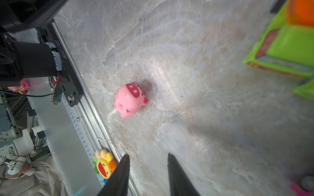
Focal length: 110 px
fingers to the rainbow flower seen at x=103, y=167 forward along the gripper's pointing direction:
74 mm
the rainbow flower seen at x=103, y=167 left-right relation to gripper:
Left
